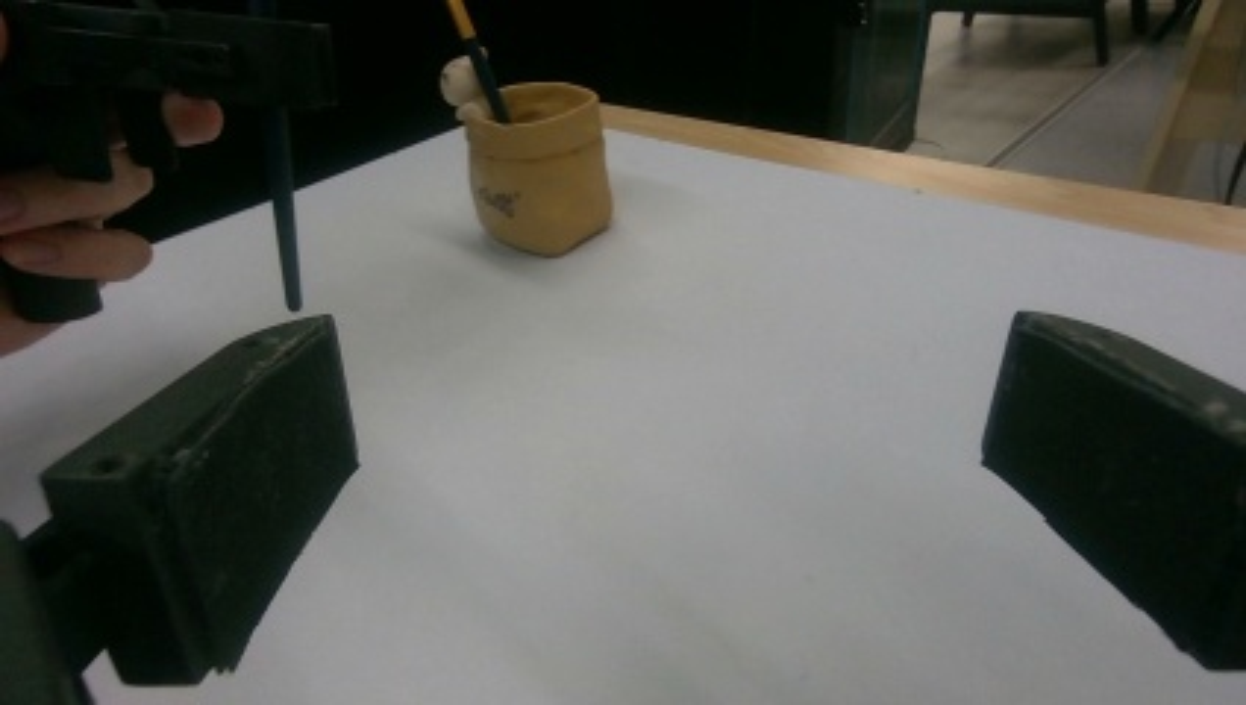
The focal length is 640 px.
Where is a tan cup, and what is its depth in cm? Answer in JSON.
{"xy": [539, 154], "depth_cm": 32.8}
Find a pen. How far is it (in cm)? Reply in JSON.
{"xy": [501, 110], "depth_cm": 33.6}
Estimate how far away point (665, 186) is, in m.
0.425
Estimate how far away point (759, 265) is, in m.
0.331
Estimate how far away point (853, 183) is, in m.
0.396
